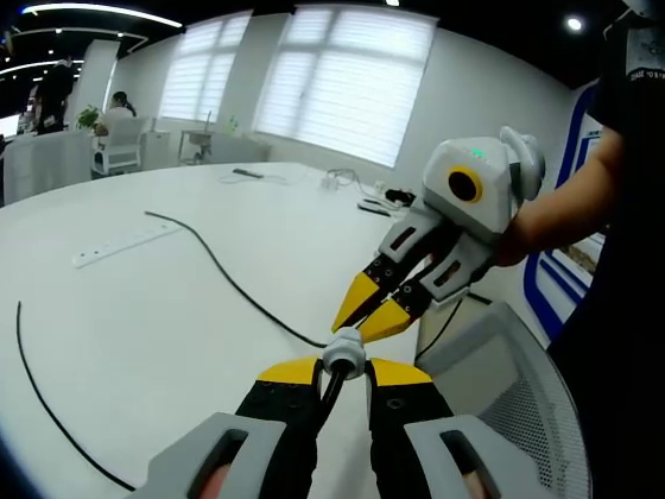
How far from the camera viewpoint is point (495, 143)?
14.3 cm

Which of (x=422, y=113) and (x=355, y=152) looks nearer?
(x=422, y=113)

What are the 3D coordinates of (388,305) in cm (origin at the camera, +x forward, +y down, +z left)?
(17.2, 4.0, -4.0)

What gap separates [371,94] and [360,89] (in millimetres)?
127

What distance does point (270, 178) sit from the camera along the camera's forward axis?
128.2cm

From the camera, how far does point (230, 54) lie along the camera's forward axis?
250.4cm

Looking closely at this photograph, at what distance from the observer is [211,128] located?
115.24 inches

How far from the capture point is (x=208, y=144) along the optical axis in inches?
102.97

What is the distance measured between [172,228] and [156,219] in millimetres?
77

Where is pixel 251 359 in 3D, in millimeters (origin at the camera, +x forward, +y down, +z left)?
(292, 143, 107)

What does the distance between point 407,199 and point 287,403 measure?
1709 millimetres

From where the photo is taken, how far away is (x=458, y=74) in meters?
1.736

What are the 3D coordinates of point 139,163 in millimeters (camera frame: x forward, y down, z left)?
(2049, -936, 2151)

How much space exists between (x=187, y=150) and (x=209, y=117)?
0.574 m

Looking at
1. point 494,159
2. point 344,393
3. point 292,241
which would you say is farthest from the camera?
point 292,241

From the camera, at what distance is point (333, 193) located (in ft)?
4.501

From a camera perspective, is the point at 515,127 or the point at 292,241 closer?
the point at 292,241

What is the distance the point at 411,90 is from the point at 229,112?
7.484ft

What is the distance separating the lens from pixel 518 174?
0.446 feet

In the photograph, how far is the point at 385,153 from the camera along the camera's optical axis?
2.325 metres

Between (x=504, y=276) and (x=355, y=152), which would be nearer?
(x=504, y=276)

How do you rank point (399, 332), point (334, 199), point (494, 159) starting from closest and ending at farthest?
point (494, 159)
point (399, 332)
point (334, 199)

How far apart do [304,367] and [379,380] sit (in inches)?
1.24
